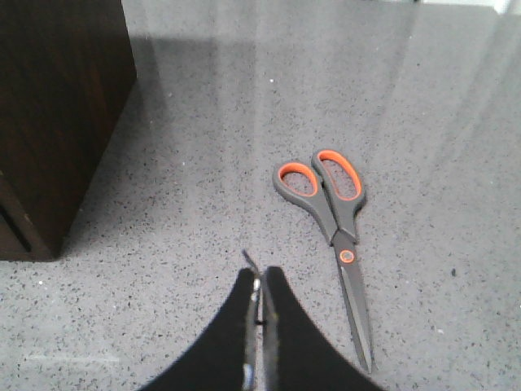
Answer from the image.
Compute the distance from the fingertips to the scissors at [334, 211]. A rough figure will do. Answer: 0.22 m.
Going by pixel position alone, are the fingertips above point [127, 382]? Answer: Yes.
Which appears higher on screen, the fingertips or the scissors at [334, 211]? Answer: The scissors at [334, 211].
